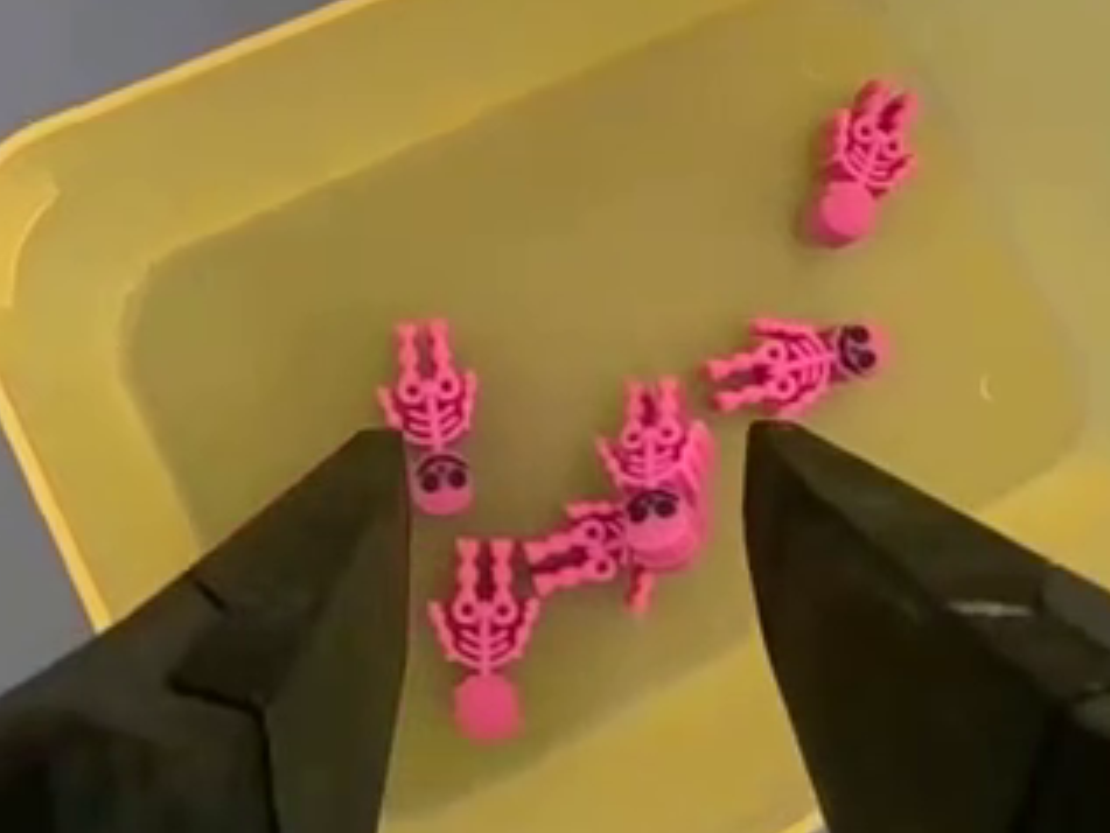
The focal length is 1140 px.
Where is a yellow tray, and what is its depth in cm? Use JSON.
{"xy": [495, 148], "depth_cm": 22.0}
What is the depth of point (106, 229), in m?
0.186
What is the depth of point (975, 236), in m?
0.229
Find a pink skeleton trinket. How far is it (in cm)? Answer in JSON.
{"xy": [425, 404], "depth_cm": 20.2}
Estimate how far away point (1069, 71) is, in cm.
19.9
